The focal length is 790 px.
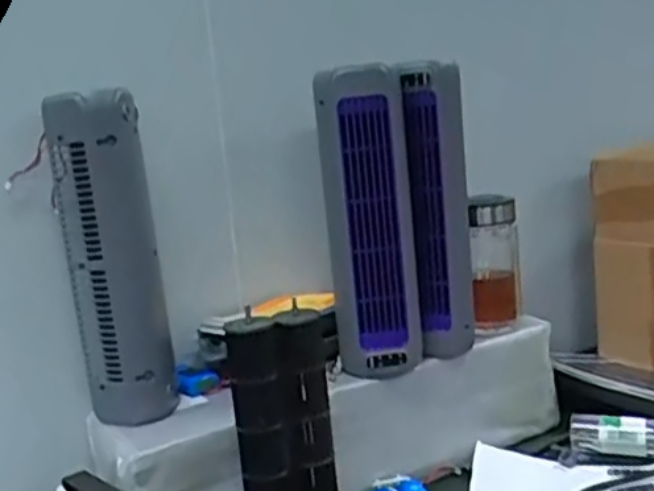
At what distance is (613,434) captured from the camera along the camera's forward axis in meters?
0.827

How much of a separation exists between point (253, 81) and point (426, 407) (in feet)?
1.252

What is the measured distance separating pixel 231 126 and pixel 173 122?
0.074 meters

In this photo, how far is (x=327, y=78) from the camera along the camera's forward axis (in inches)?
29.09

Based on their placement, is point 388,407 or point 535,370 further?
point 535,370

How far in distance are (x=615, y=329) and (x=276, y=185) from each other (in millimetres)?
553

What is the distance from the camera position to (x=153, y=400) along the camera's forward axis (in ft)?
2.335

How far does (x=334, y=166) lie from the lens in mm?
755

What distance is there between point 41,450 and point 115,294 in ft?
0.700

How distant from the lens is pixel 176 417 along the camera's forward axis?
2.385 feet

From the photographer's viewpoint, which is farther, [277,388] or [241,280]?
[241,280]

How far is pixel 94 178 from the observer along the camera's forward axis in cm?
68.1

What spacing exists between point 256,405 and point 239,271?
230mm

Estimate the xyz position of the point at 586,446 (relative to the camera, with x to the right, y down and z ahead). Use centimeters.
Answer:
(27.4, 21.3, 84.0)

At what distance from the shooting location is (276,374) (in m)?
0.656

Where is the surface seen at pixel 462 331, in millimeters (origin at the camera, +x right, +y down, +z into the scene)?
(141, 90, 824)

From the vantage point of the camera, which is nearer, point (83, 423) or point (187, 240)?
point (83, 423)

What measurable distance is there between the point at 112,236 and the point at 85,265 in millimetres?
41

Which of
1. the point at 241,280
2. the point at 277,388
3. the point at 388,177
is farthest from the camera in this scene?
the point at 241,280

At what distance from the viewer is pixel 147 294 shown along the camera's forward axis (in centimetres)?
71.9

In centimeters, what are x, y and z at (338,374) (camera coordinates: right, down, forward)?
(1.1, 13.0, 79.9)

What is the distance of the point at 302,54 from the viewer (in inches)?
29.57

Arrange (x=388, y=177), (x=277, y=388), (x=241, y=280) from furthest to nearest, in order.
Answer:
(x=241, y=280)
(x=388, y=177)
(x=277, y=388)
